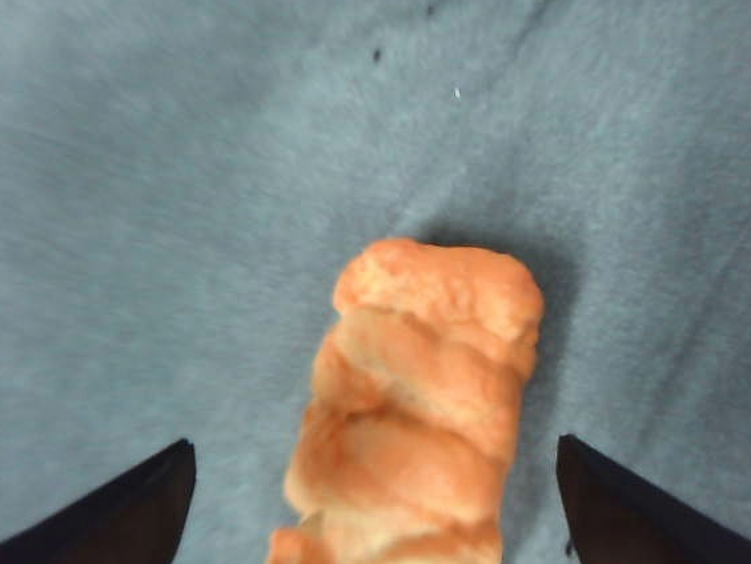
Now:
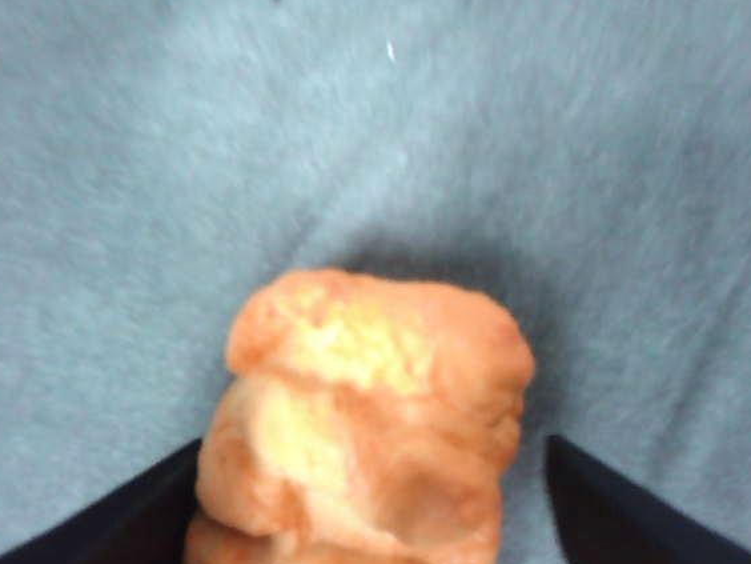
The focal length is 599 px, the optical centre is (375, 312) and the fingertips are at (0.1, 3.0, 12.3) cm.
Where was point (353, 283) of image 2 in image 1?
[419, 247]
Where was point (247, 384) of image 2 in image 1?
[346, 318]
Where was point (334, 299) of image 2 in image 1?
[405, 255]
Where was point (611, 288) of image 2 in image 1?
[626, 265]
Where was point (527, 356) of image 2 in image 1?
[542, 299]
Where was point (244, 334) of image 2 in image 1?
[345, 284]
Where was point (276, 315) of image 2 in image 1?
[366, 269]
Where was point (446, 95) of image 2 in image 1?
[497, 122]
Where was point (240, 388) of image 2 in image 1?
[342, 322]
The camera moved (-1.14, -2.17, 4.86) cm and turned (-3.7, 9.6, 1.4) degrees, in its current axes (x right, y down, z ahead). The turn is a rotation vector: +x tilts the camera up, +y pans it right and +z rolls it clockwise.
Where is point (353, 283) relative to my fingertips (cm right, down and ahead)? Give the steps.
Same point in image 1: (419, 247)
Lens distortion: small
Corrected for the turn = (419, 247) rotated by (3.7, -9.6, -1.4) degrees = (316, 207)
Shift in y = 207 - 283 = -76 px
Pixels from centre = 207 - 312 = -105 px
Depth = (focal length * move down - pixels from centre * move ahead) / shift = (599 * (-2.17) - (-105) * 4.86) / (-76) = (-1299.83 - (-510.3)) / (-76) = -789.53 / (-76) = 10.4 cm
Right of the camera = (x - centre x) * depth / focal length = (353 - 375) * 10.4 / 599 = -0.4 cm
Down from the camera = (y - centre y) * depth / focal length = (283 - 312) * 10.4 / 599 = -0.5 cm
From the fingertips = (right, down, depth) - fingertips = (-0.4, -0.5, 10.4) - (0.1, 3.0, 12.3) = (-0.5, -3.5, -1.9) cm
Between the fingers? no
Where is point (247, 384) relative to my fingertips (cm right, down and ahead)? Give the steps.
Same point in image 1: (346, 318)
Lens distortion: small
Corrected for the turn = (346, 318) rotated by (3.7, -9.6, -1.4) degrees = (243, 281)
Shift in y = 281 - 384 = -103 px
Pixels from centre = 281 - 312 = -31 px
Depth = (focal length * move down - pixels from centre * move ahead) / shift = (599 * (-2.17) - (-31) * 4.86) / (-103) = (-1299.83 - (-150.66)) / (-103) = -1149.17 / (-103) = 11.2 cm
Right of the camera = (x - centre x) * depth / focal length = (247 - 375) * 11.2 / 599 = -2.4 cm
Down from the camera = (y - centre y) * depth / focal length = (384 - 312) * 11.2 / 599 = 1.3 cm
From the fingertips = (right, down, depth) - fingertips = (-2.4, 1.3, 11.2) - (0.1, 3.0, 12.3) = (-2.5, -1.7, -1.1) cm
Between the fingers? no
